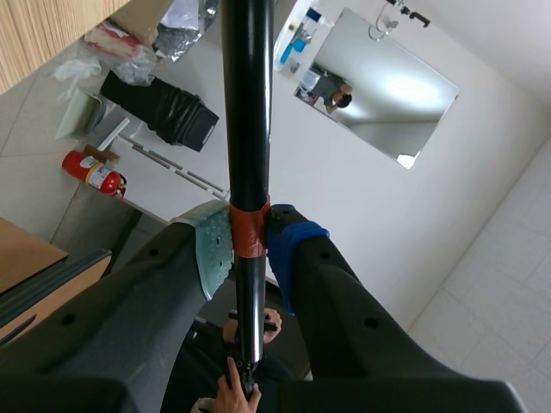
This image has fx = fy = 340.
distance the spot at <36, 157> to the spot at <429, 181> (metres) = 2.3
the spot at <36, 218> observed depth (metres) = 2.0
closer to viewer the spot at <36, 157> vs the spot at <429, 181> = spot at <36, 157>
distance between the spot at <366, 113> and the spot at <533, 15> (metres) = 0.9
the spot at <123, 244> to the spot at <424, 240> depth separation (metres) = 1.6
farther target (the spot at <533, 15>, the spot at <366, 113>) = spot at <366, 113>
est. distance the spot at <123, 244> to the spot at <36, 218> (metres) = 2.1
